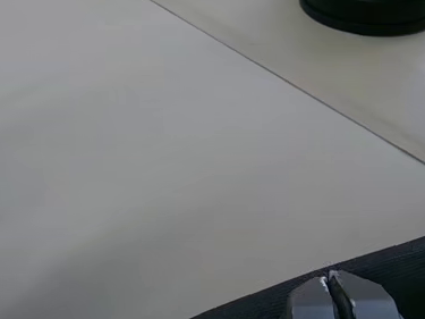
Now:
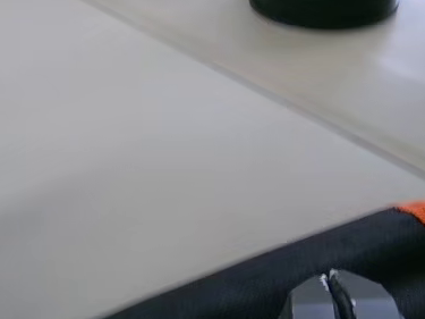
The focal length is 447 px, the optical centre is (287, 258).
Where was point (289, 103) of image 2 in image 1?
[340, 111]
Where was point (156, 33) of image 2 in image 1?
[211, 33]
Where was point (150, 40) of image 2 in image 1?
[205, 40]
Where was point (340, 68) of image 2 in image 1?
[389, 75]
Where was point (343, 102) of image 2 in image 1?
[392, 111]
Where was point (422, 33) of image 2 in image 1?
out of view
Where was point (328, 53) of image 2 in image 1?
[376, 59]
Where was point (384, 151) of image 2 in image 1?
out of view
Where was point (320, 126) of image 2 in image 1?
[369, 135]
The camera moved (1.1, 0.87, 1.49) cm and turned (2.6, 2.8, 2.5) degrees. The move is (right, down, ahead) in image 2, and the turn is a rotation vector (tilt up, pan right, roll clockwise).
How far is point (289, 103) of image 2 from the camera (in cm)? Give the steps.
Same point in image 1: (340, 111)
Lens distortion: small
Without the rotation = (340, 111) rotated by (-2.6, -2.8, -2.5) degrees = (311, 132)
Shift in y = 132 − 103 = 29 px
Pixels from centre = 132 − 258 = -126 px
Depth = (focal length × move down − pixels from centre × move ahead) ÷ shift = (447 × 0.87 − (-126) × 1.49) ÷ 29 = (388.89 − (-187.74)) ÷ 29 = 576.63 ÷ 29 = 19.9 cm
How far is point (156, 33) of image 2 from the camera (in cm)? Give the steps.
Same point in image 1: (211, 33)
Lens distortion: small
Without the rotation = (211, 33) rotated by (-2.6, -2.8, -2.5) degrees = (181, 60)
Shift in y = 60 − 33 = 27 px
Pixels from centre = 60 − 258 = -198 px
Depth = (focal length × move down − pixels from centre × move ahead) ÷ shift = (447 × 0.87 − (-198) × 1.49) ÷ 27 = (388.89 − (-295.02)) ÷ 27 = 683.91 ÷ 27 = 25.3 cm
